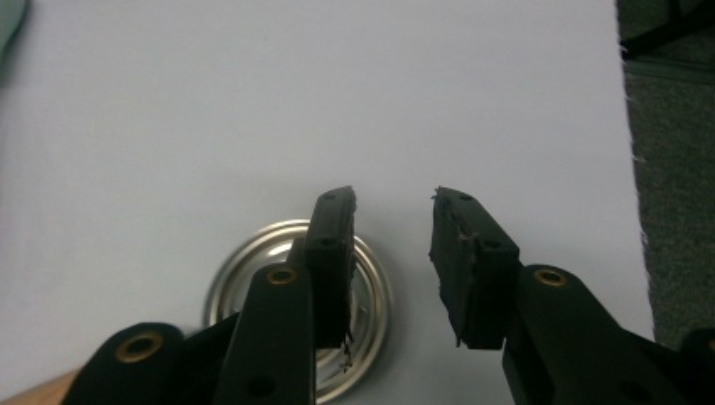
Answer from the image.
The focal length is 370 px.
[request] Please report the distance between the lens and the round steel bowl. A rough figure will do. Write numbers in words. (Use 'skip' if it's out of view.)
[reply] Fifteen centimetres
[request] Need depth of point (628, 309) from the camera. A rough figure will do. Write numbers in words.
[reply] Sixteen centimetres
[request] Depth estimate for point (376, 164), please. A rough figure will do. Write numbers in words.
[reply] Twenty centimetres
